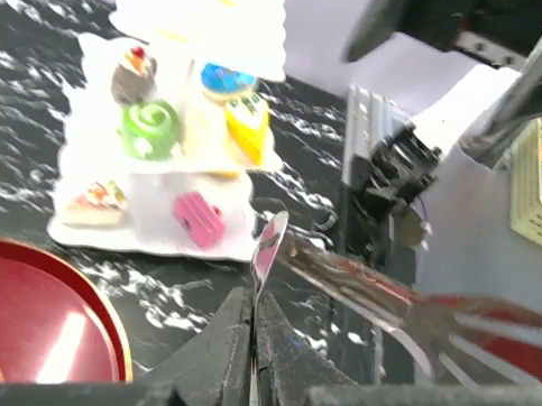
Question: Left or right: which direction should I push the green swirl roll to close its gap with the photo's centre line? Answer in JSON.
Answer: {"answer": "right"}

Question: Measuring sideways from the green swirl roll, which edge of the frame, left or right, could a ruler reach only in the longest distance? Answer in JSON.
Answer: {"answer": "right"}

